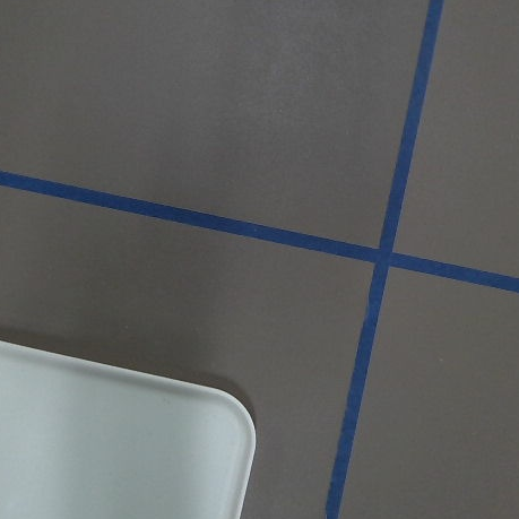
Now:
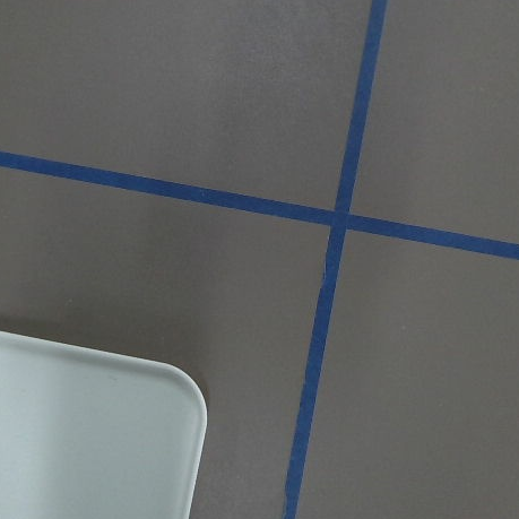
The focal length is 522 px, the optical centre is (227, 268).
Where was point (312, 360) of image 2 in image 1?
[354, 388]
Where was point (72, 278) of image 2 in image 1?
[130, 306]
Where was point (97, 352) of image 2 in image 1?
[152, 376]
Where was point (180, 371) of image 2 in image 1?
[232, 397]
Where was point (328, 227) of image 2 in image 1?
[372, 264]
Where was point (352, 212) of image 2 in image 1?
[396, 250]
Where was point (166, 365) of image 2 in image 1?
[219, 391]
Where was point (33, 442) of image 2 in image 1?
[89, 460]
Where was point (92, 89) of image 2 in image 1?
[152, 127]
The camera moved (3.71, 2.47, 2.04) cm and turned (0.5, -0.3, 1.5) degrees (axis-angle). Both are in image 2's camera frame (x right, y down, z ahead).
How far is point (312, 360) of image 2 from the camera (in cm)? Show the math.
In image 1: (354, 388)
Lens distortion: small
Without the rotation = (354, 388) rotated by (-0.5, 0.3, -1.5) degrees = (360, 390)
Parallax in x = 360 - 312 = 48 px
Pixels from centre = 360 - 227 = 133 px
Depth = (focal length * move right - pixels from centre * move ahead) / parallax = (522 * 3.71 - 133 * 2.04) / 48 = (1936.62 - 271.32) / 48 = 1665.3 / 48 = 34.7 cm
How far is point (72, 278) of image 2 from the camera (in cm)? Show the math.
In image 1: (130, 306)
Lens distortion: small
Without the rotation = (130, 306) rotated by (-0.5, 0.3, -1.5) degrees = (134, 313)
Parallax in x = 134 - 72 = 62 px
Pixels from centre = 134 - 227 = -93 px
Depth = (focal length * move right - pixels from centre * move ahead) / parallax = (522 * 3.71 - (-93) * 2.04) / 62 = (1936.62 - (-189.72)) / 62 = 2126.34 / 62 = 34.3 cm
